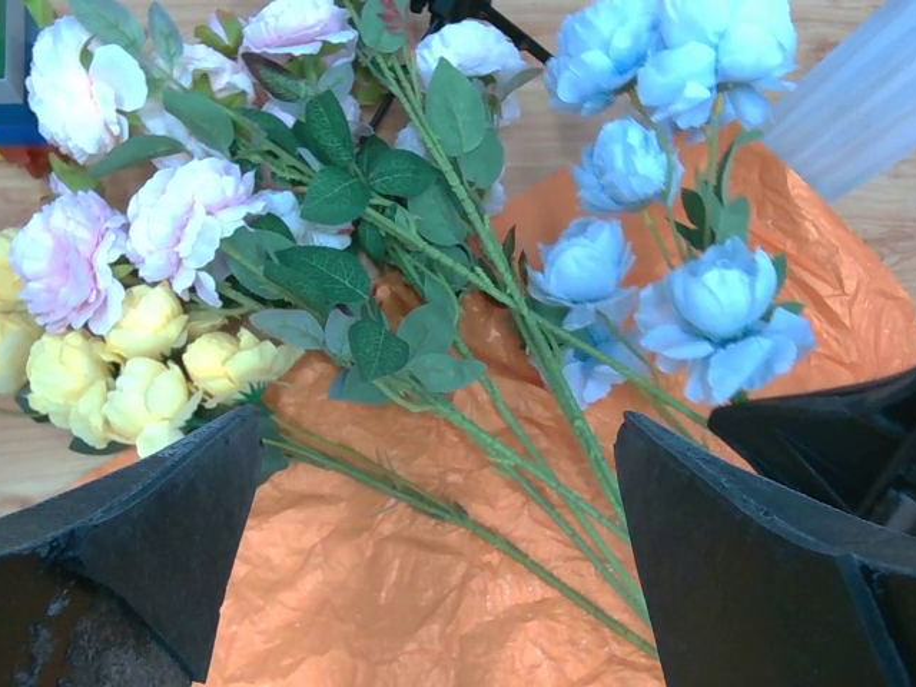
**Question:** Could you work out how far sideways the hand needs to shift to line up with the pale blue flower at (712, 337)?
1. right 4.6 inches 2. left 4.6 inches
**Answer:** 1

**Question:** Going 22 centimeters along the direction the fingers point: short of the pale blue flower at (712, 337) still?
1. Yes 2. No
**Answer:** 2

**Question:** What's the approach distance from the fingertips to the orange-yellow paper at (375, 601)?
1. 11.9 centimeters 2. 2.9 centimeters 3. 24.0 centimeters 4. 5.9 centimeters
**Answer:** 2

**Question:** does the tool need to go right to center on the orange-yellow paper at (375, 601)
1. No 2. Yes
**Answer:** 1

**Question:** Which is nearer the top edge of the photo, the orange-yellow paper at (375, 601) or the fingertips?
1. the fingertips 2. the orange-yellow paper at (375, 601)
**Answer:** 1

